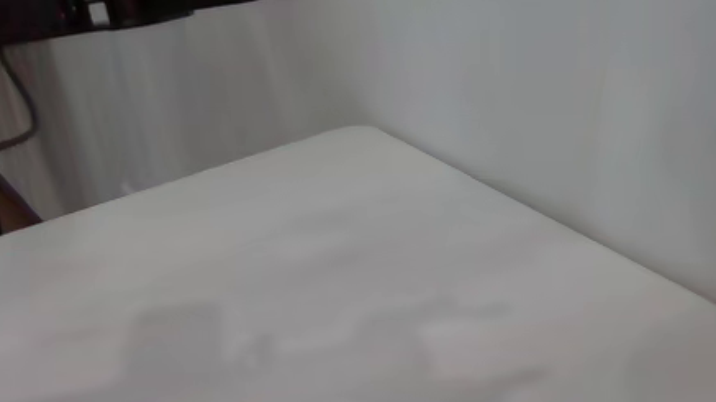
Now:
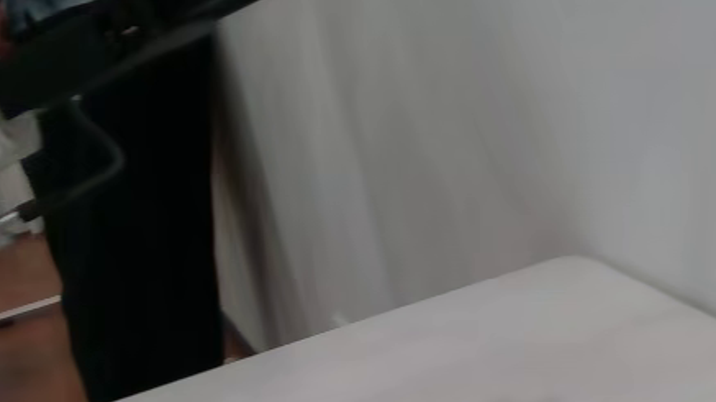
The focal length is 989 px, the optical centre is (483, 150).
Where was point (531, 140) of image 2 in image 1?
[314, 6]
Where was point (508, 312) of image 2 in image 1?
[285, 184]
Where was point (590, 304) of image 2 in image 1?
[369, 175]
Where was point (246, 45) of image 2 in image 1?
out of view
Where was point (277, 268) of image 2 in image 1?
[59, 136]
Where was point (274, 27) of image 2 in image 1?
out of view
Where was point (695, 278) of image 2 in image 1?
[471, 148]
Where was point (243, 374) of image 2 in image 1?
out of view
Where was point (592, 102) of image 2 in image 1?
out of view
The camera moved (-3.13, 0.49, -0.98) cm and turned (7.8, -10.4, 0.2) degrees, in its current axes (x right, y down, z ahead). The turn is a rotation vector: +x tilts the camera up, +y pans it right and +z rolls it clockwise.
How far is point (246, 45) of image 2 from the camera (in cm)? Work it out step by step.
Same point in image 1: out of view, so can't triangulate
Depth ≈ 172.0 cm
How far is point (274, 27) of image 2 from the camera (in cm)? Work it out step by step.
Same point in image 1: out of view, so can't triangulate
Depth ≈ 155.1 cm
